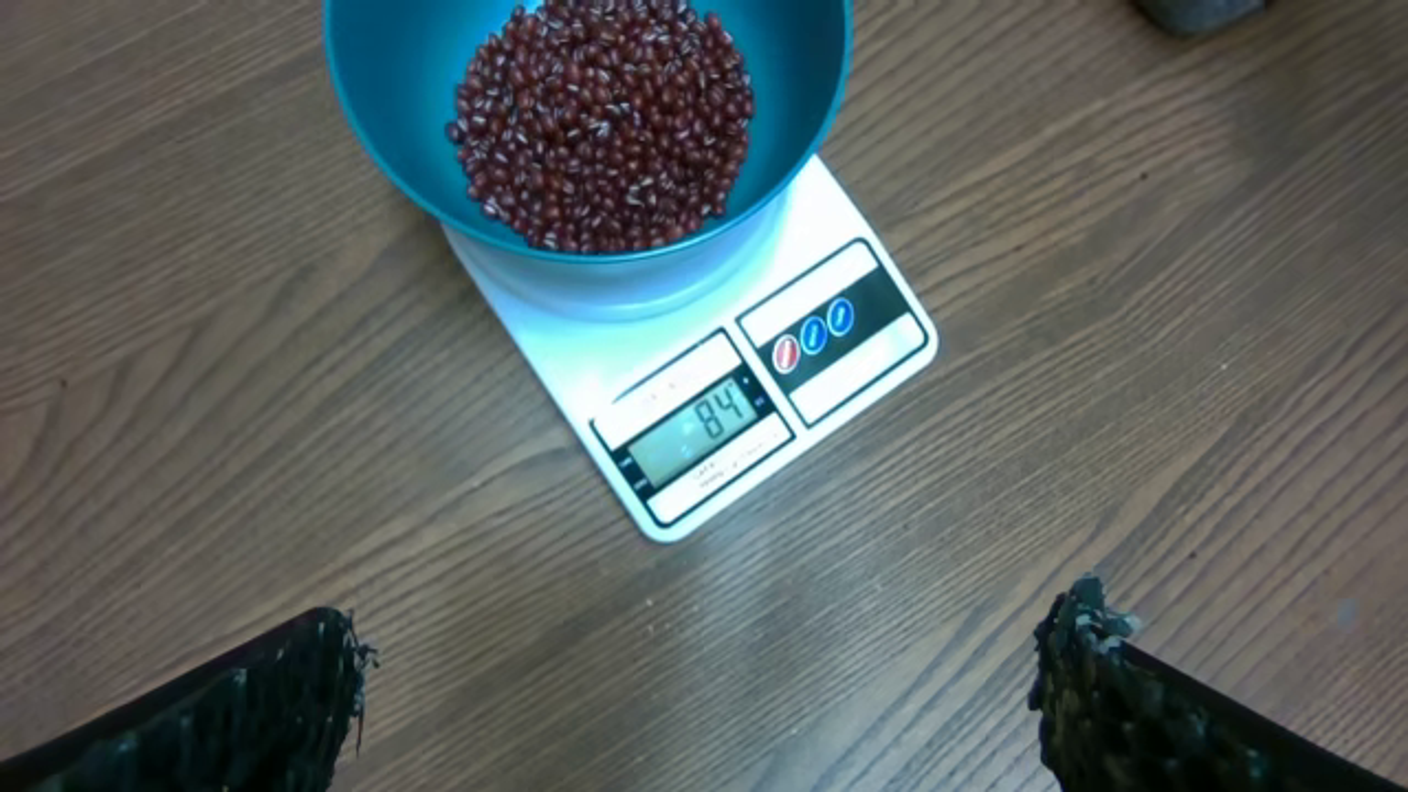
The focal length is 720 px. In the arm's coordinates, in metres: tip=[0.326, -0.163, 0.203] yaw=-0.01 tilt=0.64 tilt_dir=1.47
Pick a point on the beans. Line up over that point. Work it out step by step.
Beans: at (606, 122)
Going straight down, the gripper lands at: (669, 567)
Gap right in the image ~ -0.029 m
Gap up in the image ~ 0.170 m
Image right, in the arm's axes = (cos(yaw), sin(yaw)) = (cos(-0.01), sin(-0.01)) = (1.000, -0.010)
Image up, in the arm's axes = (-sin(yaw), cos(yaw)) = (0.010, 1.000)
Move = gap right * image right + gap up * image up = -0.029 * (1.000, -0.010) + 0.170 * (0.010, 1.000) = (-0.027, 0.170) m
Goal = tip + move = (0.326, -0.163) + (-0.027, 0.170) = (0.299, 0.007) m
Length of the move = sqrt((-0.027)**2 + 0.170**2) = 0.172 m
Lined up to begin with (within 0.02 m)? 0.172 >= 0.02, so no
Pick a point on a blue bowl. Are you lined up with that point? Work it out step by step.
Blue bowl: at (379, 100)
Going straight down, the gripper lands at: (669, 567)
Gap right in the image ~ -0.101 m
Gap up in the image ~ 0.154 m
Image right, in the arm's axes = (cos(yaw), sin(yaw)) = (cos(-0.01), sin(-0.01)) = (1.000, -0.010)
Image up, in the arm's axes = (-sin(yaw), cos(yaw)) = (0.010, 1.000)
Move = gap right * image right + gap up * image up = -0.101 * (1.000, -0.010) + 0.154 * (0.010, 1.000) = (-0.099, 0.155) m
Goal = tip + move = (0.326, -0.163) + (-0.099, 0.155) = (0.227, -0.008) m
Length of the move = sqrt((-0.099)**2 + 0.155**2) = 0.184 m
Lined up (within 0.02 m)? 0.184 >= 0.02, so no
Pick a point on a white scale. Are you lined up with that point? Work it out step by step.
White scale: at (559, 331)
Going straight down, the gripper lands at: (669, 567)
Gap right in the image ~ -0.046 m
Gap up in the image ~ 0.095 m
Image right, in the arm's axes = (cos(yaw), sin(yaw)) = (cos(-0.01), sin(-0.01)) = (1.000, -0.010)
Image up, in the arm's axes = (-sin(yaw), cos(yaw)) = (0.010, 1.000)
Move = gap right * image right + gap up * image up = -0.046 * (1.000, -0.010) + 0.095 * (0.010, 1.000) = (-0.045, 0.095) m
Goal = tip + move = (0.326, -0.163) + (-0.045, 0.095) = (0.281, -0.068) m
Length of the move = sqrt((-0.045)**2 + 0.095**2) = 0.105 m
Lined up (within 0.02 m)? 0.105 >= 0.02, so no
